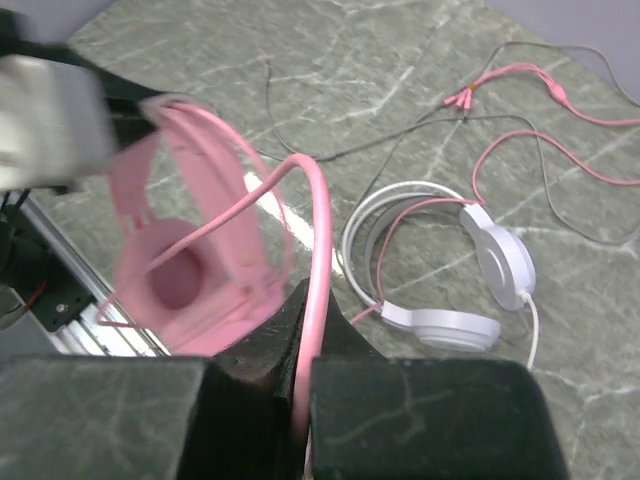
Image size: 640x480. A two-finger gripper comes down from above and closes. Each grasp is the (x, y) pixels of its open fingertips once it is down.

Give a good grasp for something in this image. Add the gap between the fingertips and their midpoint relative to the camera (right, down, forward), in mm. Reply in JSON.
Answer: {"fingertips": [[444, 222], [472, 196]], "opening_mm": 52, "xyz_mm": [169, -36, 507]}

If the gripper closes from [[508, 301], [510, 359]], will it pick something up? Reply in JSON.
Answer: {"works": false, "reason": "misses"}

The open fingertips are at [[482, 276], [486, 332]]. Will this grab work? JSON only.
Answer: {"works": false, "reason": "finger_hits_object"}

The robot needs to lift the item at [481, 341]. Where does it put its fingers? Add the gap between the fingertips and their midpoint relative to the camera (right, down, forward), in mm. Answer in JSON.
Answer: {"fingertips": [[434, 353], [442, 302]], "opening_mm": 56, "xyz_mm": [121, 98, 429]}

